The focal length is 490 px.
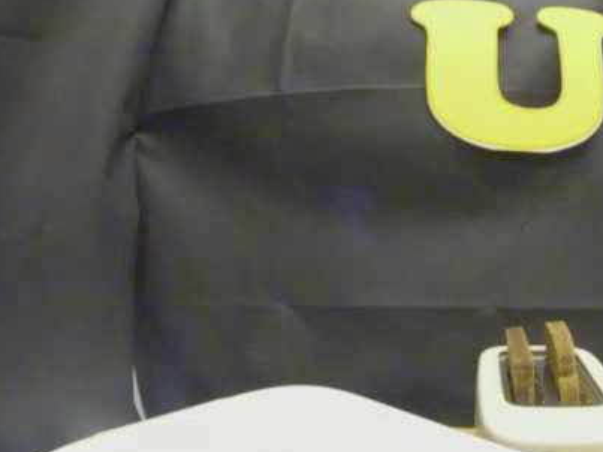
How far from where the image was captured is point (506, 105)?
687 mm

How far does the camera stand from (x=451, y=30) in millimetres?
733

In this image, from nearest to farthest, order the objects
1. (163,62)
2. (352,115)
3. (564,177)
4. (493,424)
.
(493,424) < (564,177) < (352,115) < (163,62)

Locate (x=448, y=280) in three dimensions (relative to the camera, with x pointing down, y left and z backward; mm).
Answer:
(93, -226, -707)

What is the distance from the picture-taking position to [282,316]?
793 millimetres

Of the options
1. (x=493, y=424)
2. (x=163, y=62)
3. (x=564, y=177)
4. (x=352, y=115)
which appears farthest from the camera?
(x=163, y=62)

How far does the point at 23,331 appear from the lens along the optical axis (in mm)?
708

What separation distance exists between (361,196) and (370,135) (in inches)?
4.61

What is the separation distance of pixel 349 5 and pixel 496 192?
48.6cm

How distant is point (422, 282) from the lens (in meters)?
0.719

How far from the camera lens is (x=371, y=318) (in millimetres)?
741

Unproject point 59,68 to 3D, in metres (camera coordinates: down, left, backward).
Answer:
(-0.359, 0.469, -0.780)

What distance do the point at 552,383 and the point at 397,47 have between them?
65.8 centimetres

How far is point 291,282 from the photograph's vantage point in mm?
792

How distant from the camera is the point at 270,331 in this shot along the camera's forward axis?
2.624ft

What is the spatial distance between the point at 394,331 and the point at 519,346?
333 mm

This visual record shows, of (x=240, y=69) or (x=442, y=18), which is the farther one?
(x=240, y=69)

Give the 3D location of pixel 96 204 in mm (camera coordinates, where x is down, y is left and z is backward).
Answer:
(-64, 395, -861)

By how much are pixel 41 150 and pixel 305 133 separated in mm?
476

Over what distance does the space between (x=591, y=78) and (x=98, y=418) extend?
1.110 m

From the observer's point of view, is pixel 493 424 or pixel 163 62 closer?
pixel 493 424

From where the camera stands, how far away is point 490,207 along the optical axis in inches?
27.29

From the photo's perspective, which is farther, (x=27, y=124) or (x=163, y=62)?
(x=163, y=62)
